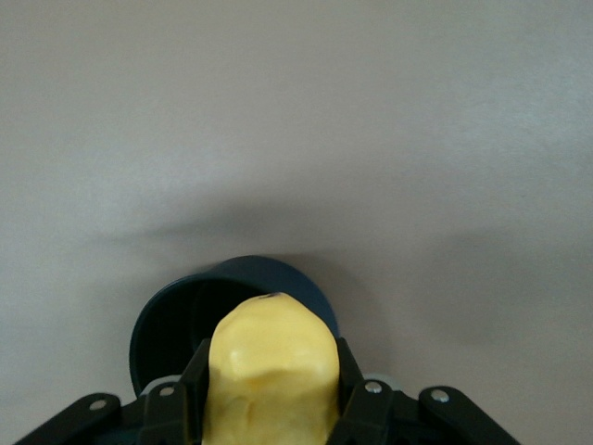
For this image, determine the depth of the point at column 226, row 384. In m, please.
About 0.133 m.
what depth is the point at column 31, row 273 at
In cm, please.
About 41.2 cm.
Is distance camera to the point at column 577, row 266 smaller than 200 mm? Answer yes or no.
No.
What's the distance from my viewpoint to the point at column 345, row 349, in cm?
About 14.3 cm.
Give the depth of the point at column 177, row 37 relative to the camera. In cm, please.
About 33.0 cm.
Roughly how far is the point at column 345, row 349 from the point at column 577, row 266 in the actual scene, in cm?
About 24.5 cm.
